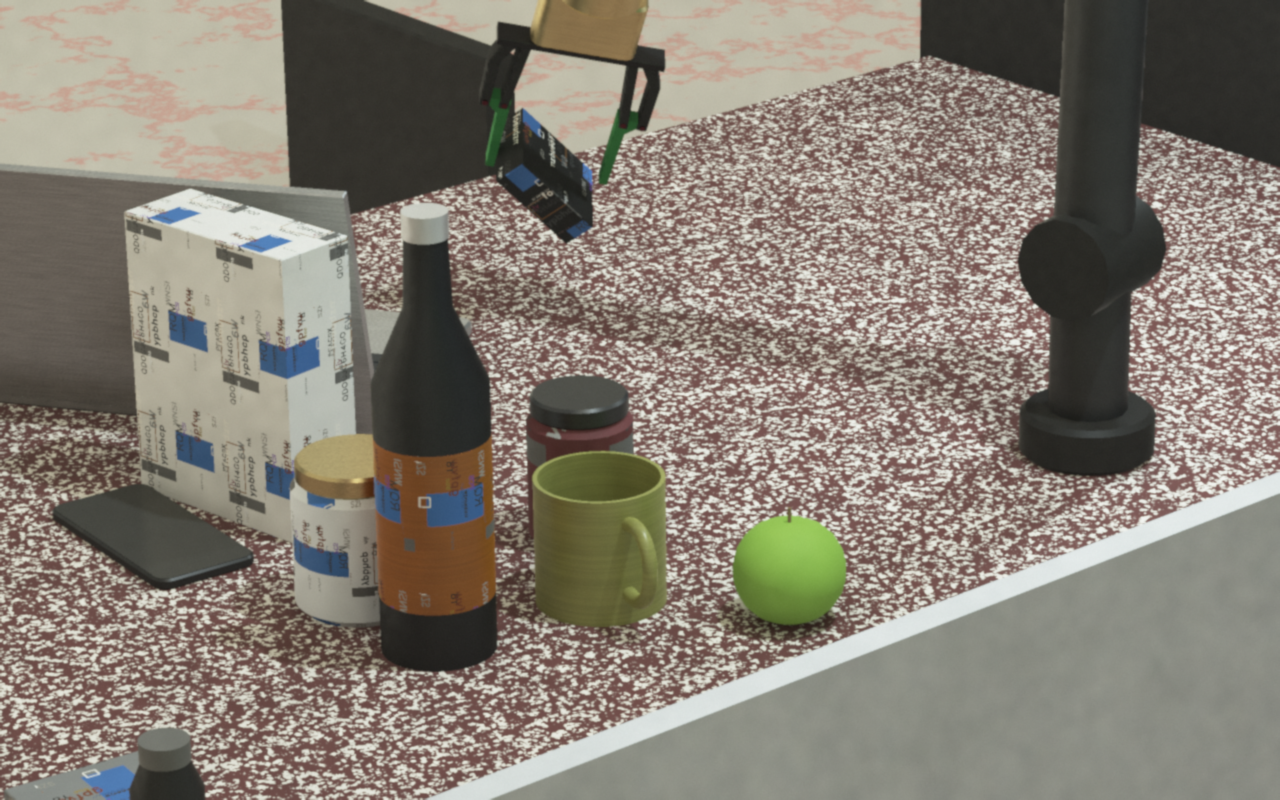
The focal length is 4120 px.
Of the mug at column 600, row 538 and the box at column 545, row 176, which has the smaller depth? Answer in a sentence.
Answer: Weighing the mug at column 600, row 538 against the box at column 545, row 176 for camera distance, the nearer is the mug.
How far apart, point to point, are the box at column 545, row 176 and the mug at column 600, row 538? Use centimetres. Answer in a sentence.
Answer: In the real scene, the box at column 545, row 176 and the mug at column 600, row 538 are separated by 55 cm, point to point.
Between the point at column 1130, row 170 and the point at column 109, row 46, which is further from where the shot was taken? Answer in a sentence.
Answer: When the point at column 109, row 46 and the point at column 1130, row 170 are compared by camera distance, the farther is the point at column 109, row 46.
Tell me the distance from the viewpoint to the bottle at column 433, row 469. Use centimetres. Answer in a sentence.
Answer: The range from the camera to the bottle at column 433, row 469 is 260 cm.
Which is the closer of the two, the jar at column 336, row 531 or the point at column 1210, row 99? Answer in a sentence.
Answer: Of the jar at column 336, row 531 and the point at column 1210, row 99, the lower depth value goes to the jar at column 336, row 531.
